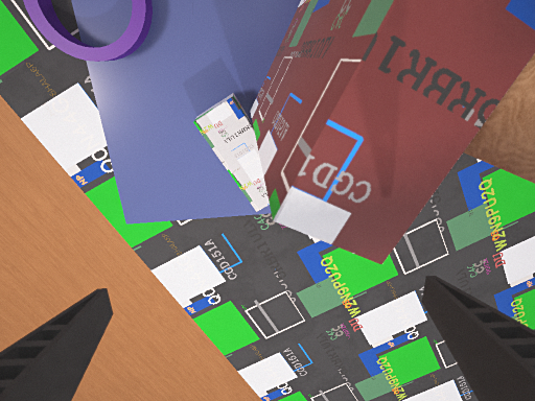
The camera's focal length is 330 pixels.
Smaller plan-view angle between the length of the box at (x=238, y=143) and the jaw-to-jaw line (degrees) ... 60
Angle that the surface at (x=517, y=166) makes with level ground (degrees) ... 90
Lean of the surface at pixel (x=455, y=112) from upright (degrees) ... 90
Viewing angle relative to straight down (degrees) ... 24
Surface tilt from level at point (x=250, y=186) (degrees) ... 0
